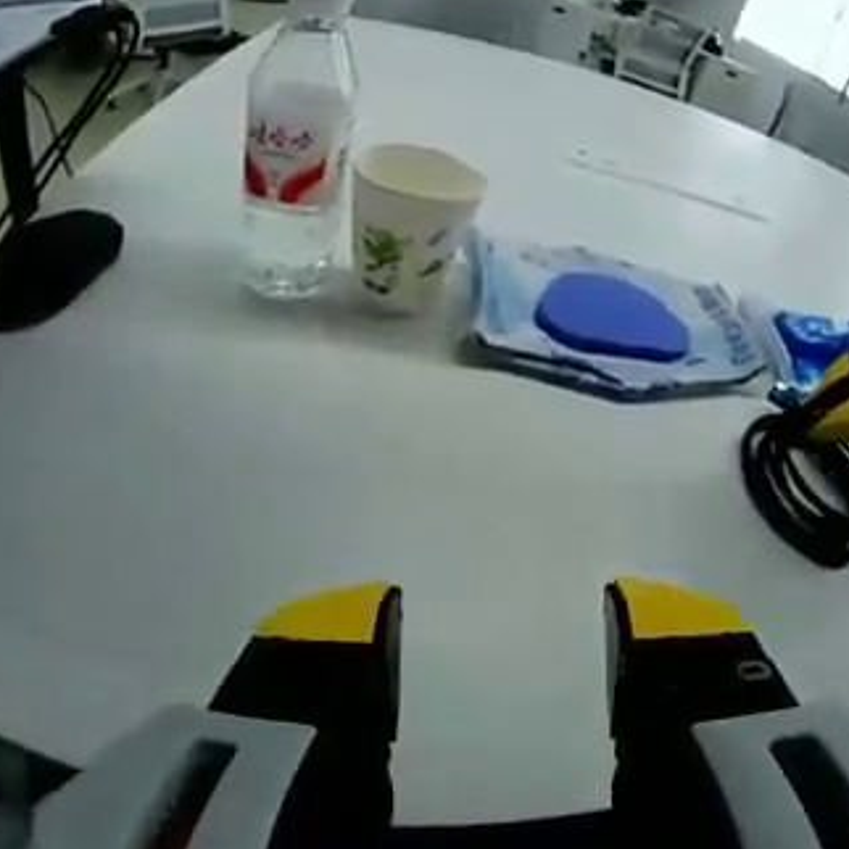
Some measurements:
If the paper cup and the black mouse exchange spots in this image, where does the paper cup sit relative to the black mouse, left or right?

left

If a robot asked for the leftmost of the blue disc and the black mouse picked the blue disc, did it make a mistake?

yes

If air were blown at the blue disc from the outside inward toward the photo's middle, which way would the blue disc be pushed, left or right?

left

